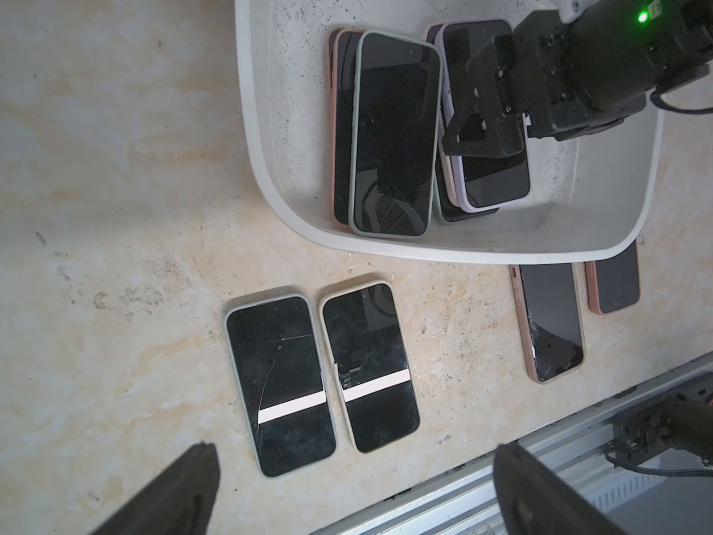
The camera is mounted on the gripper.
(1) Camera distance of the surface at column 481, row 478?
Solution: 32.5 cm
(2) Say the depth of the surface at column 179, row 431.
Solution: 23.9 cm
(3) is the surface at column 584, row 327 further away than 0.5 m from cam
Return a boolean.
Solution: false
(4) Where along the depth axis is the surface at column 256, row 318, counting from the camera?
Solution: 24.7 cm
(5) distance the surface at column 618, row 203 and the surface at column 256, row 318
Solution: 34.3 cm
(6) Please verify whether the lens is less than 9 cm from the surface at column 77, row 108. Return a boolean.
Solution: false
